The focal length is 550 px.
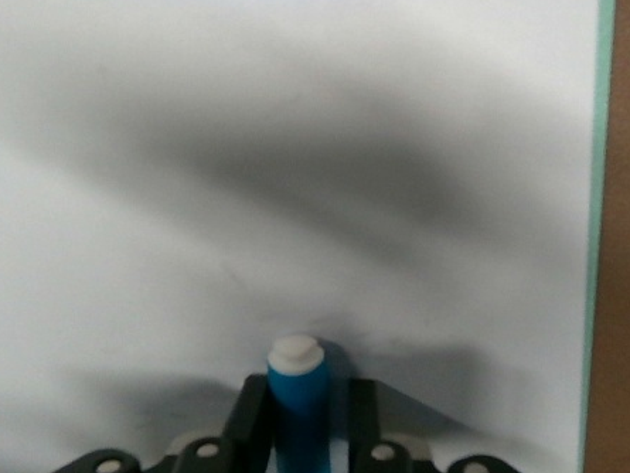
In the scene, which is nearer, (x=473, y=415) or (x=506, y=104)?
(x=506, y=104)

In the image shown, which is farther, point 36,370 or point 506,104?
point 36,370

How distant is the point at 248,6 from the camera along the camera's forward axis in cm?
13.4

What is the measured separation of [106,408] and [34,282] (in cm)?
4.3

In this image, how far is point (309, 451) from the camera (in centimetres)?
15.2

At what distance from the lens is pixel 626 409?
157 mm

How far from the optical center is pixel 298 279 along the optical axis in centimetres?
15.2

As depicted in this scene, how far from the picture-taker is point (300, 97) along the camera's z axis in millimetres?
139

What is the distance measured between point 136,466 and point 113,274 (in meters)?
0.056

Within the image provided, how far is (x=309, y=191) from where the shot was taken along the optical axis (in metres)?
0.145

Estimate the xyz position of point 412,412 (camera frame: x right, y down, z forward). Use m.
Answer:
(0.029, 0.051, 0.160)

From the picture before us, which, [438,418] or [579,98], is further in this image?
[438,418]

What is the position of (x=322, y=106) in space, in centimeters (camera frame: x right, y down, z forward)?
(0.2, -3.3, 13.9)

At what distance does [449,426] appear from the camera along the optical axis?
0.161 metres

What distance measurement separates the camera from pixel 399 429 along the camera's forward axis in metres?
0.162

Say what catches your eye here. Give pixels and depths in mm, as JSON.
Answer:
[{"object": "slim bright blue marker", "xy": [300, 438], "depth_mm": 150}]

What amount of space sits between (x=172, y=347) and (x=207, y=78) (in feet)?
0.249

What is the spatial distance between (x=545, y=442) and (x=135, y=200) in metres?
0.137
